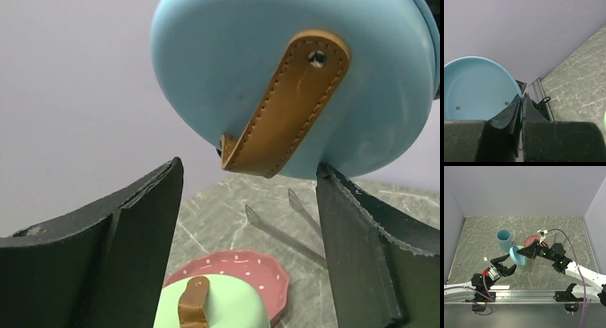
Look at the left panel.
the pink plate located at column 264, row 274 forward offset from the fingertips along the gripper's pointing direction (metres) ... 0.09
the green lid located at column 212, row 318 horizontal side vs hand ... left
